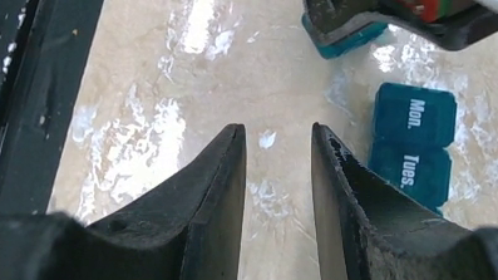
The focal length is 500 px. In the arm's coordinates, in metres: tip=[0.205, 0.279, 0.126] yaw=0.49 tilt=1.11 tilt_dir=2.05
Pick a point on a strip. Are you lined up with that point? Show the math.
Strip: at (417, 130)
Going straight down, the gripper lands at: (276, 159)
Gap right in the image ≈ 0.070 m
Gap up in the image ≈ 0.012 m
Image right, in the arm's axes = (cos(yaw), sin(yaw)) = (cos(0.49), sin(0.49)) = (0.882, 0.471)
Image up, in the arm's axes = (-sin(yaw), cos(yaw)) = (-0.471, 0.882)
Move = gap right · image right + gap up · image up = 0.070 · (0.882, 0.471) + 0.012 · (-0.471, 0.882) = (0.056, 0.044) m
Goal = tip + move = (0.205, 0.279) + (0.056, 0.044) = (0.261, 0.323) m
Distance to move = √(0.056² + 0.044²) = 0.071 m
Lined up (within 0.02 m)? 0.071 ≥ 0.02, so no
